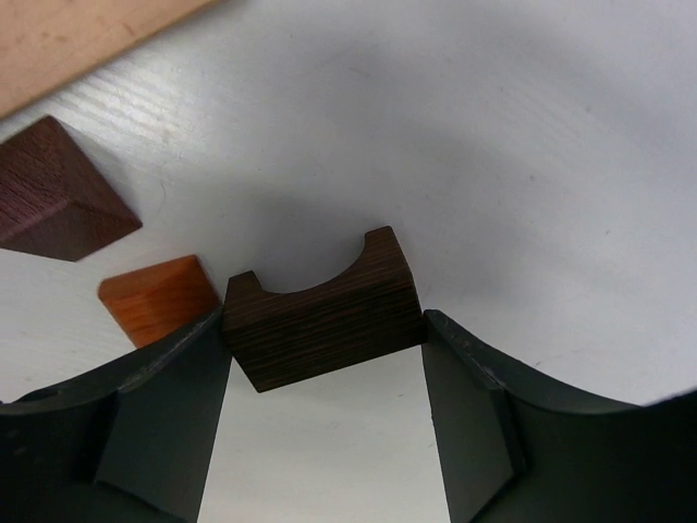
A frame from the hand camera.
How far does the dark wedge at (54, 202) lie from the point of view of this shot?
~114 millimeters
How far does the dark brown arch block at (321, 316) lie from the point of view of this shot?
~132 millimeters
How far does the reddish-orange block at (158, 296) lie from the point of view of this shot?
~139 millimeters
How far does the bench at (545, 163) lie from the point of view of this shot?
~139 millimeters
